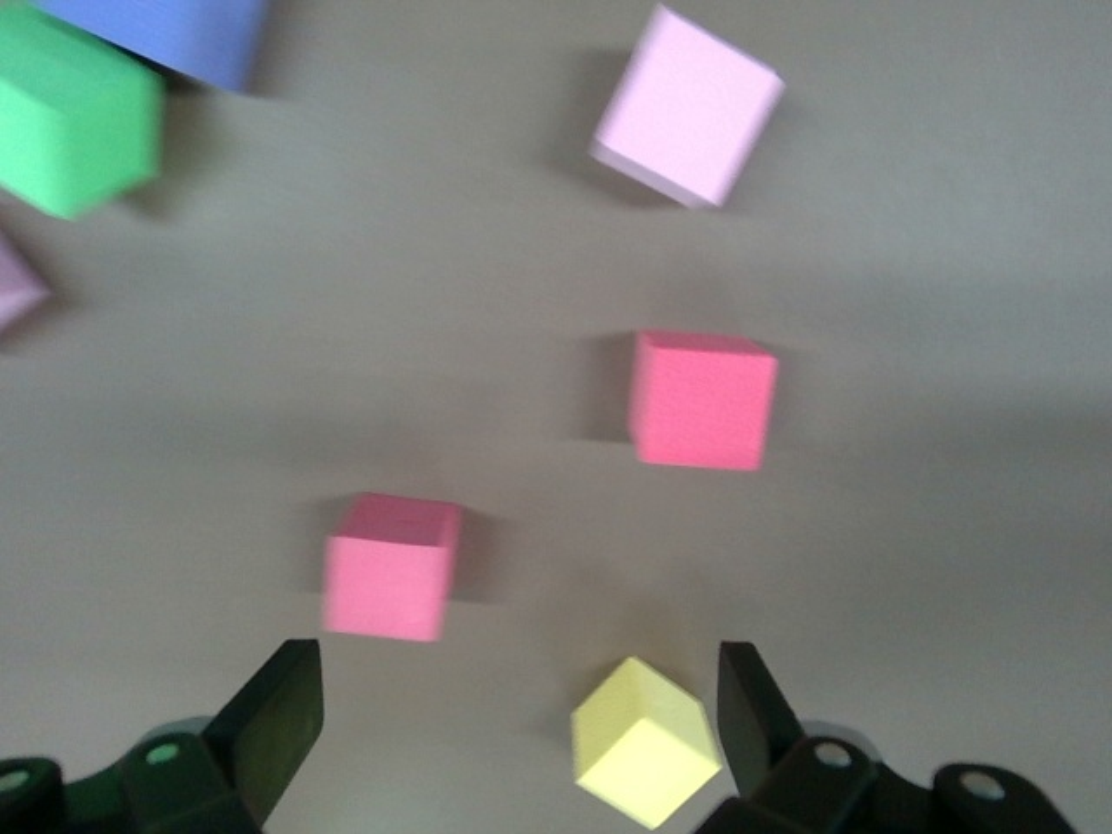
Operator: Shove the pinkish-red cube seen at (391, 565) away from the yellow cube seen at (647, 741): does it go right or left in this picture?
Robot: left
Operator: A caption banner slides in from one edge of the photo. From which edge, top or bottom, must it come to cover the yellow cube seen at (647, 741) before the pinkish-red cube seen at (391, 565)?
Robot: bottom
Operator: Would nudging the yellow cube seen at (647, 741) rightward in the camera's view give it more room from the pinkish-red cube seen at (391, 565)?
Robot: yes
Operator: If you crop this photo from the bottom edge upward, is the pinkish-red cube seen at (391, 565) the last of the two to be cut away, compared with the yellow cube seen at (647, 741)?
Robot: yes
